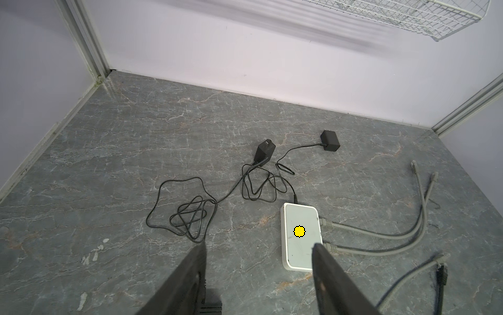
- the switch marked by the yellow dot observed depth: 322mm
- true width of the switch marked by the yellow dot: 75mm
